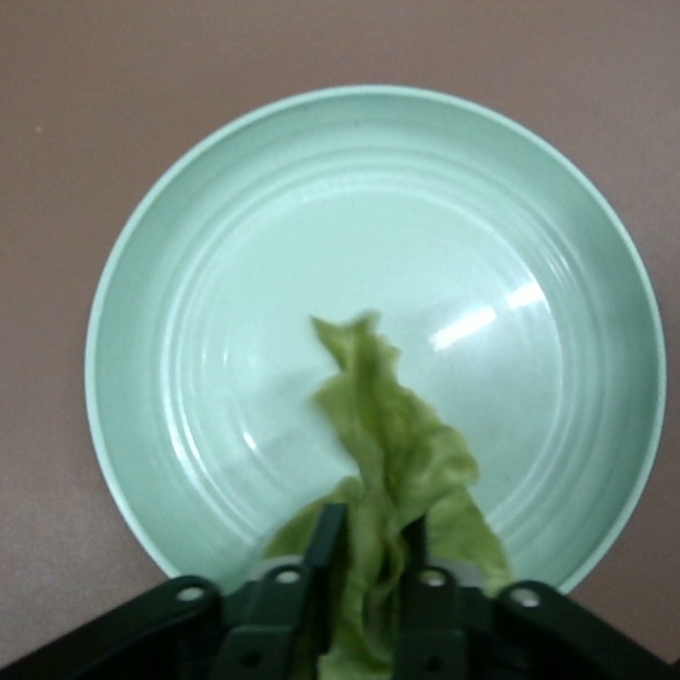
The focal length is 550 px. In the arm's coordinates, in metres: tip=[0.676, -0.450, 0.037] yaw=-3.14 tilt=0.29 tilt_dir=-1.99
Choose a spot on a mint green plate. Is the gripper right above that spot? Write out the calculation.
Mint green plate: at (405, 204)
Where the gripper would land: (373, 553)
Error right in the image ≈ 0.015 m
Error up in the image ≈ 0.125 m
Image right, in the arm's axes = (cos(yaw), sin(yaw)) = (cos(-3.14), sin(-3.14)) = (-1.000, -0.002)
Image up, in the arm's axes = (-sin(yaw), cos(yaw)) = (0.002, -1.000)
Move = error right × image right + error up × image up = 0.015 × (-1.000, -0.002) + 0.125 × (0.002, -1.000) = (-0.015, -0.125) m
Target = tip + move = (0.676, -0.450) + (-0.015, -0.125) = (0.661, -0.575) m
Length of the move = √((-0.015)² + (-0.125)²) = 0.126 m
Lined up (within 0.02 m)? 0.126 ≥ 0.02, so no
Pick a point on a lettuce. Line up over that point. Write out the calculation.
Lettuce: at (418, 466)
Where the gripper would land: (373, 553)
Error right in the image ≈ 0.015 m
Error up in the image ≈ 0.025 m
Image right, in the arm's axes = (cos(yaw), sin(yaw)) = (cos(-3.14), sin(-3.14)) = (-1.000, -0.002)
Image up, in the arm's axes = (-sin(yaw), cos(yaw)) = (0.002, -1.000)
Move = error right × image right + error up × image up = 0.015 × (-1.000, -0.002) + 0.025 × (0.002, -1.000) = (-0.015, -0.025) m
Target = tip + move = (0.676, -0.450) + (-0.015, -0.025) = (0.661, -0.475) m
Length of the move = √((-0.015)² + (-0.025)²) = 0.029 m
Lined up to begin with (within 0.02 m)? 0.029 ≥ 0.02, so no
